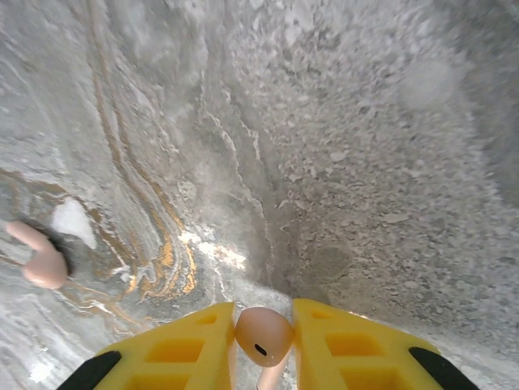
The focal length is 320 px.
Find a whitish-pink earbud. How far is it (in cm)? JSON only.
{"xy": [263, 335], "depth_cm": 8.4}
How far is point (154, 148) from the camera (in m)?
0.103
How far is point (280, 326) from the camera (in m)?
0.086
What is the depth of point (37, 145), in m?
0.117
